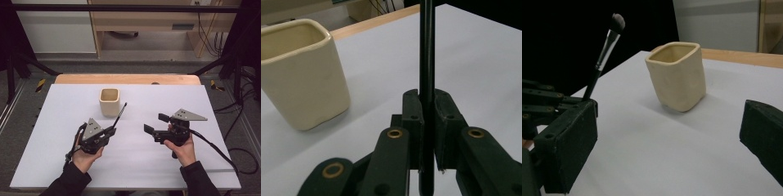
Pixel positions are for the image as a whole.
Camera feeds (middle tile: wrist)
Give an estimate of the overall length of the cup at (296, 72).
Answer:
5.0 inches
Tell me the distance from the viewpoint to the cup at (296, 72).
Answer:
7.0 inches
